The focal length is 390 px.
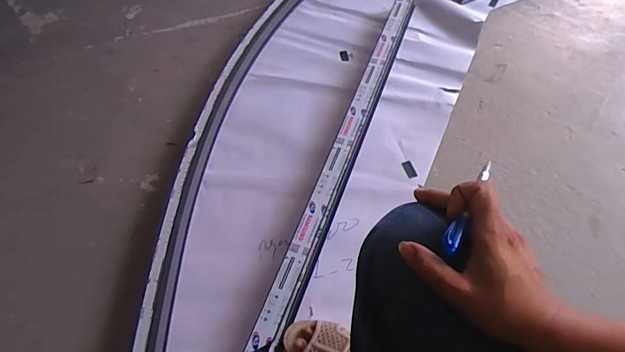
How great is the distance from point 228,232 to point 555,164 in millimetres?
864

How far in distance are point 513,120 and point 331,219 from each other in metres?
0.589

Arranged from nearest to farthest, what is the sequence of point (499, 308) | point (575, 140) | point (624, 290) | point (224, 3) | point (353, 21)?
1. point (499, 308)
2. point (624, 290)
3. point (575, 140)
4. point (353, 21)
5. point (224, 3)

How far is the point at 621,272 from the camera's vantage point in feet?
2.707

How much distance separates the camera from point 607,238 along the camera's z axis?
86.6 cm

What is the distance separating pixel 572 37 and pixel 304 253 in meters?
1.119

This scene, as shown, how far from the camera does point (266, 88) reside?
1209 millimetres

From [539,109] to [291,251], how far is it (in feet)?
2.639

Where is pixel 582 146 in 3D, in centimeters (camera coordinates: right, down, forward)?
(71.2, -7.8, 100.1)

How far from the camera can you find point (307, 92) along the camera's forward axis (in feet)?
3.920

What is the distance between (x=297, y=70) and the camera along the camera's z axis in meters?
1.261

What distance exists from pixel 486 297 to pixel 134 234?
95.9cm

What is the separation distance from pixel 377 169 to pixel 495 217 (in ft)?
2.344

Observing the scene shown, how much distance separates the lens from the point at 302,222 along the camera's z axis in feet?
2.964

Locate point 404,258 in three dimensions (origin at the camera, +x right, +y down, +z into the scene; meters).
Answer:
(0.081, 0.072, 0.342)

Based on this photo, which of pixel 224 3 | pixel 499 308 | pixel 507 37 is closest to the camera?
pixel 499 308

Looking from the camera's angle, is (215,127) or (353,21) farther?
(353,21)

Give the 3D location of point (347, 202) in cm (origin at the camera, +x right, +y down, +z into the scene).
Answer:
(9.0, 6.7, 98.8)

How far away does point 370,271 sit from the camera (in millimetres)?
394

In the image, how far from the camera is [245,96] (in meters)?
1.198

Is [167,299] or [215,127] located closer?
[167,299]

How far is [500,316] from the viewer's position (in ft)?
0.971
